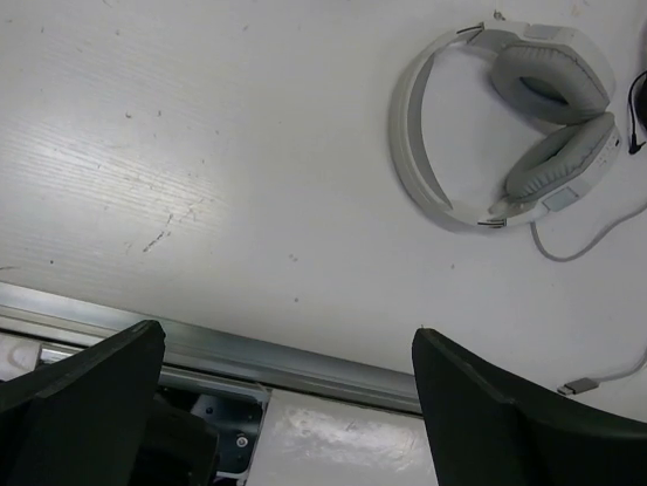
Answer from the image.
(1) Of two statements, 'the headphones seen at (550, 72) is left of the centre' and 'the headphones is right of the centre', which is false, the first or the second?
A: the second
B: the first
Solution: B: the first
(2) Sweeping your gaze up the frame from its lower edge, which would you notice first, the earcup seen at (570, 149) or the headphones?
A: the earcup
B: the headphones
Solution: A: the earcup
